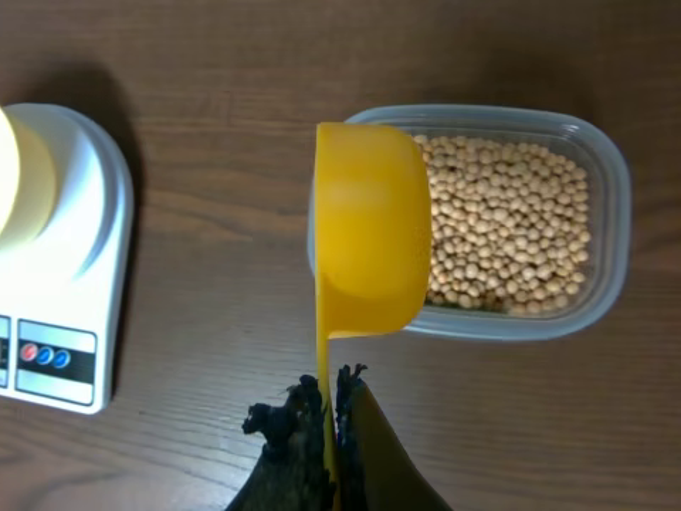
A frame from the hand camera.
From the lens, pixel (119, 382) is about 33.7 centimeters away.
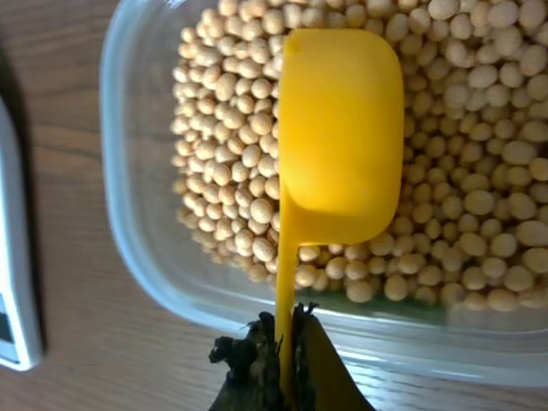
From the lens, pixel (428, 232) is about 11.7 centimeters away.
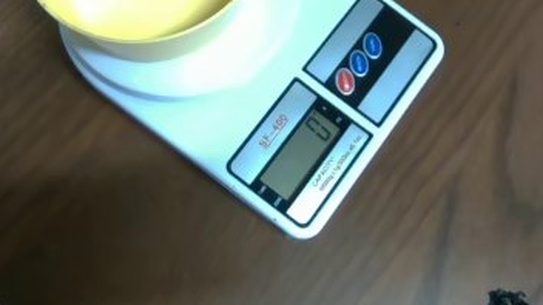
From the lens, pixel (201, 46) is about 26.1 centimeters away.
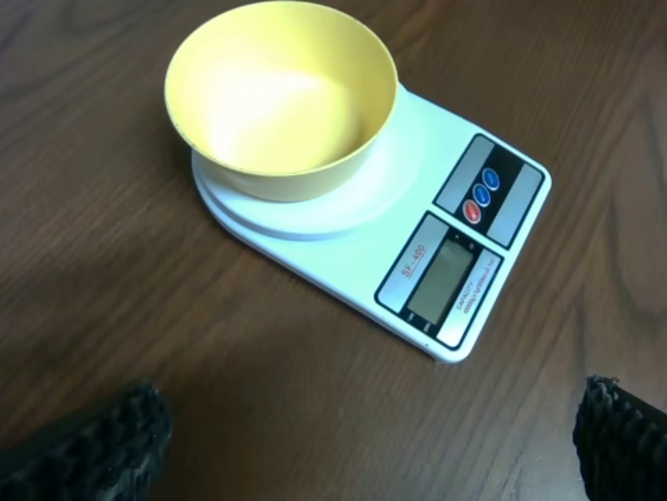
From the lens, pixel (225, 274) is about 28.0 centimeters away.
